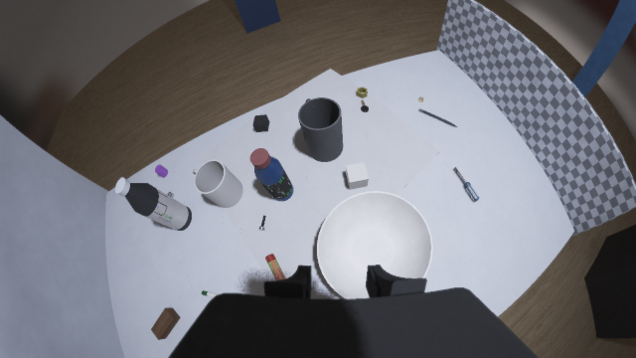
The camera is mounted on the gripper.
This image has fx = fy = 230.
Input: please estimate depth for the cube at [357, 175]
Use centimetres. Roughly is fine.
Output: 42
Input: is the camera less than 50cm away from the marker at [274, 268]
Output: Yes.
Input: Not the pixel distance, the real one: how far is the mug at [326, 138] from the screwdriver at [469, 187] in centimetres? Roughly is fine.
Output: 31
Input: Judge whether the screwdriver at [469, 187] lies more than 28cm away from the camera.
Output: Yes.
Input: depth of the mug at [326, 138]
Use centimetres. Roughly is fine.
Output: 40
